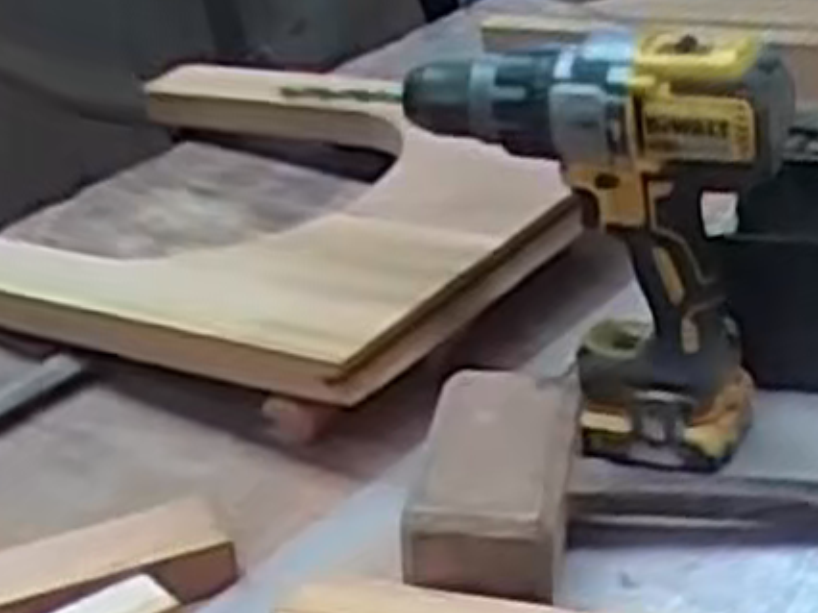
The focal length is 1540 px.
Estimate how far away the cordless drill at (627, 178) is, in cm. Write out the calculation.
Edges: (595, 31), (595, 458)
True span ≈ 23.2 cm
Span in the image = 458 - 31 = 427 px
Distance from the camera = focal length · true span / span in the image = 1540 · 23.2 / 427 = 83.7 cm
